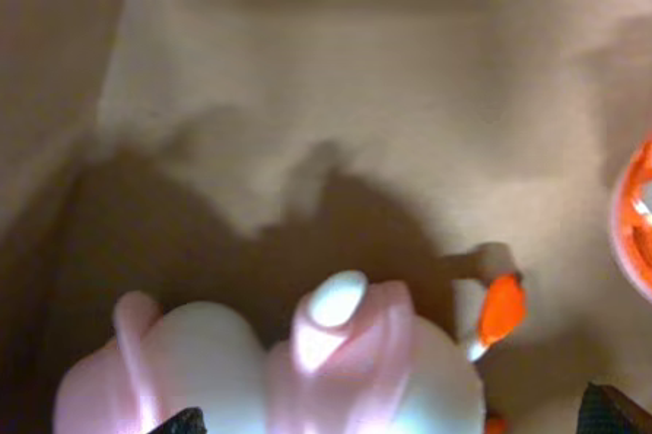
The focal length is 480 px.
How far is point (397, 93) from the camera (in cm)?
12.2
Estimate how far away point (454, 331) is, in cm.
14.7
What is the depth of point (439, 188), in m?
0.13
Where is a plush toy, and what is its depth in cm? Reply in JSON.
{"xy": [355, 405], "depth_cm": 11.5}
